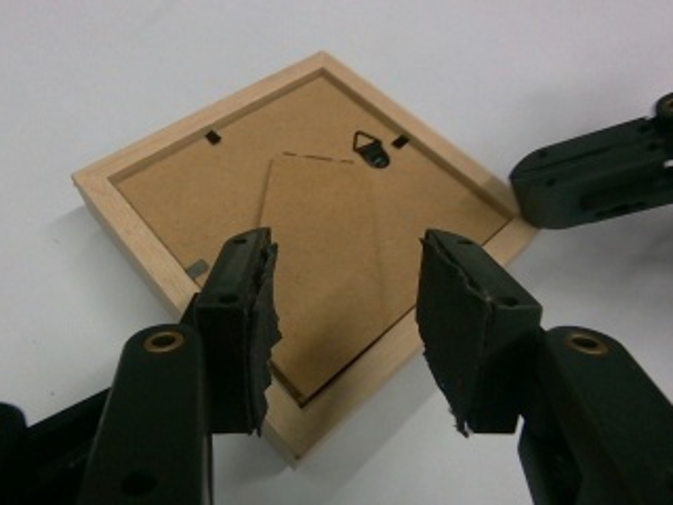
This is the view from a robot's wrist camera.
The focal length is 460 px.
Do you think the brown backing board at pixel (322, 211) or pixel (230, 293) is closer to the camera?
Pixel (230, 293) is the nearer one.
Camera-to-pixel (139, 196) range?
6.1 in.
Can you tell how far pixel (423, 127) is from the camera?
Close to 7.2 in.
What distance is pixel (41, 331) from the camera at?
About 6.0 in from the camera.
Which is further off, pixel (169, 215) or pixel (333, 421)?
I think pixel (169, 215).
